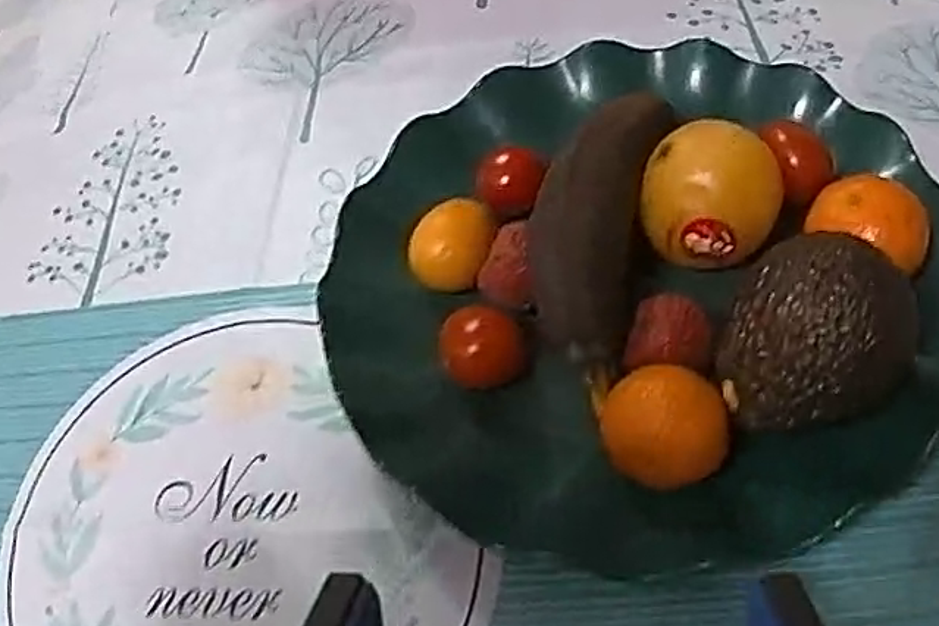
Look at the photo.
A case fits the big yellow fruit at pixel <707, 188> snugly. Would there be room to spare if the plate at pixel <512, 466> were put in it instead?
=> No
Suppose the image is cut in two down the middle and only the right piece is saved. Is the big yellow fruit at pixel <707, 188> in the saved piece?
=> Yes
